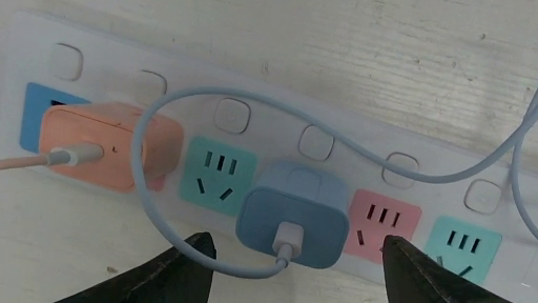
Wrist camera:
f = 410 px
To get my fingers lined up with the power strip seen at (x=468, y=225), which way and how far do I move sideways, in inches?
3.2 in right
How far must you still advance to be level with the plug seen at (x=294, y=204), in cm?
1.4 cm
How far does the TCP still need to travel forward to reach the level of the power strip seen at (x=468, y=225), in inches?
1.3 in
